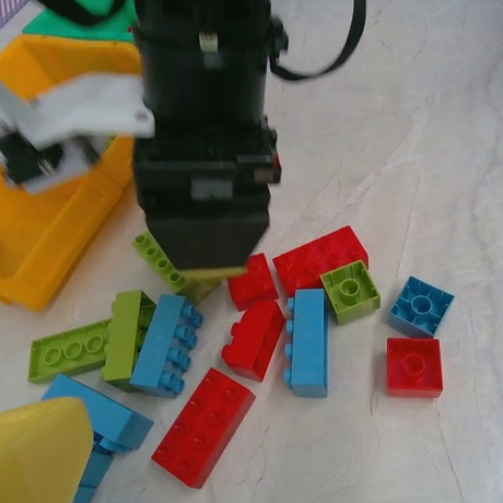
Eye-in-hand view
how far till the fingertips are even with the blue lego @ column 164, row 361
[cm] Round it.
Roughly 15 centimeters
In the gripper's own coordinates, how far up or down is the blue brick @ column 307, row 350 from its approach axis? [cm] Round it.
Down 9 centimeters
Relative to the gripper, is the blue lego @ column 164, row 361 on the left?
Yep
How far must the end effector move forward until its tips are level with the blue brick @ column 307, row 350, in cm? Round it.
Roughly 14 centimeters
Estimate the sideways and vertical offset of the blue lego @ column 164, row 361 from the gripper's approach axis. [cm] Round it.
Left 9 centimeters, down 11 centimeters
